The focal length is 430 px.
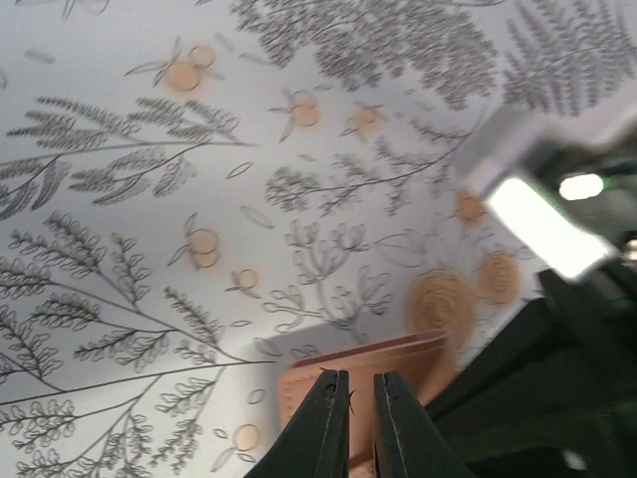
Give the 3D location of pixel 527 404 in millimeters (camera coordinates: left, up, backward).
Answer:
(-55, -44, -108)

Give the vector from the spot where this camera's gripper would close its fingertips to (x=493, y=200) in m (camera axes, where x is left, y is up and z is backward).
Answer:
(-0.030, 0.043, 0.000)

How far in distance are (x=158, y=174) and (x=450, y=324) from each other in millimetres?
136

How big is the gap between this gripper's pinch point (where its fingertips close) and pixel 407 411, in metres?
0.03

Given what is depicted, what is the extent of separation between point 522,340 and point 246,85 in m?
0.14

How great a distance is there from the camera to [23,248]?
13.5cm

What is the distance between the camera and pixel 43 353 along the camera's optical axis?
133 mm

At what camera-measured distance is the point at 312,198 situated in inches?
6.83

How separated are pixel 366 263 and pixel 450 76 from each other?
4.27 inches

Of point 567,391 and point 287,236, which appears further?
point 287,236

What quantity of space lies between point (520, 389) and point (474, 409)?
0.02m

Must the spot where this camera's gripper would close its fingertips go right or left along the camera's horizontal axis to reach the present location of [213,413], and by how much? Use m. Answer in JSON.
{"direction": "left", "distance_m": 0.045}

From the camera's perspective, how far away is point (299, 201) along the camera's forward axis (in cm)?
17.1

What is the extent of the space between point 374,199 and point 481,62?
10.6cm

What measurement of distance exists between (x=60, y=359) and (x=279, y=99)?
0.12 m

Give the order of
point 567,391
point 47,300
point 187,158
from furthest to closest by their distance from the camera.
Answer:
point 187,158 > point 47,300 > point 567,391

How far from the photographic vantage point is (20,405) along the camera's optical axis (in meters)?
0.13

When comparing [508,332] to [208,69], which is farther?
[208,69]

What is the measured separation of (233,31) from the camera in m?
0.17

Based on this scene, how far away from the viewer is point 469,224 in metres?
0.20

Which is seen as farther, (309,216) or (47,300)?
(309,216)

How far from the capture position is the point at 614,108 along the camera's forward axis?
82 millimetres

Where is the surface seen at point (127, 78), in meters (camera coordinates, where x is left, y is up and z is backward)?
(0.065, 0.055, -0.152)

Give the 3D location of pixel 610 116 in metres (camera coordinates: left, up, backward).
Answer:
(-0.059, 0.025, -0.081)

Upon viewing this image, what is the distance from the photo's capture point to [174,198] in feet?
0.50

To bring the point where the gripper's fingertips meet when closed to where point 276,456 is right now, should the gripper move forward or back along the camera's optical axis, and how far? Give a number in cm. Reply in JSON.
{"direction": "back", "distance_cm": 3.5}

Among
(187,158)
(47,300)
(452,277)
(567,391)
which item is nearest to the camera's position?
(567,391)
